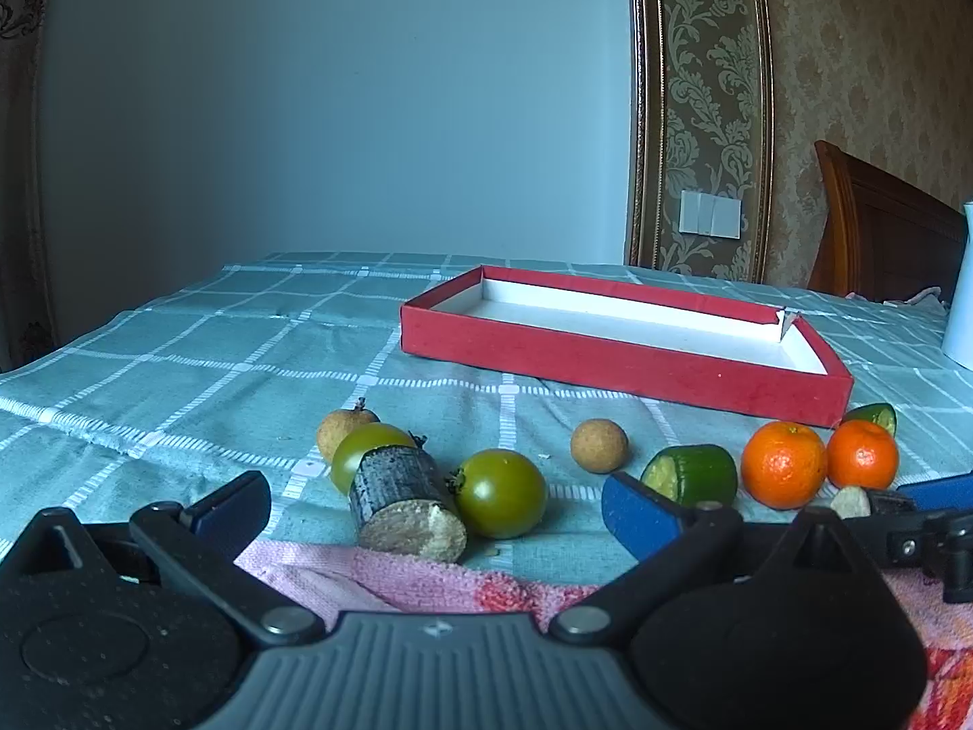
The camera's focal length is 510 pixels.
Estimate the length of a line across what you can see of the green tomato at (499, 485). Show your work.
Actual span ~ 3.4 cm
Endpoints: (495, 448), (507, 539)
Span in the image = sqrt((507 - 495)**2 + (539 - 448)**2) = 92 px
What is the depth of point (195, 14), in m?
0.749
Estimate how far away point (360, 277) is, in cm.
60.5
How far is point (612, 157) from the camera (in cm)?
94.2
